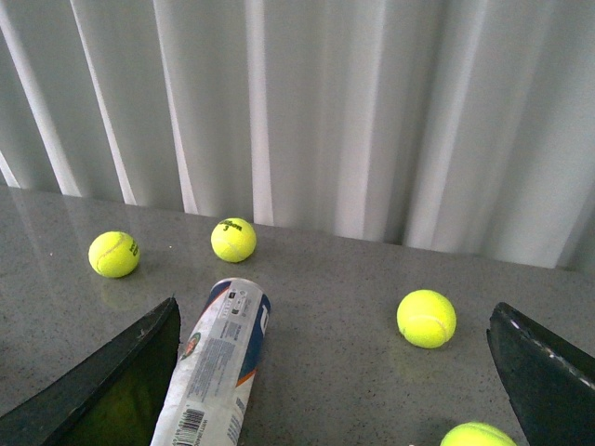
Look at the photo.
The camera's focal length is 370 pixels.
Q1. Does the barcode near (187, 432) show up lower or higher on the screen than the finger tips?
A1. Lower

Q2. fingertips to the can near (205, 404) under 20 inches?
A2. Yes

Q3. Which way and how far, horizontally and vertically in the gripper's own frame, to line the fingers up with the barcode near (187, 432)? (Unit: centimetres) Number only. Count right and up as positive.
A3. (-9.4, -21.1)

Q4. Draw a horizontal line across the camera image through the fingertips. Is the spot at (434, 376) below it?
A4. Yes

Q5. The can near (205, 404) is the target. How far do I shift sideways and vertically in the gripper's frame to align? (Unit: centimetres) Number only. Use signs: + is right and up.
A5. (-8.5, -21.2)

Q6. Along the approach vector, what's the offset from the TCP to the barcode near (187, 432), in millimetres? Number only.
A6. 91

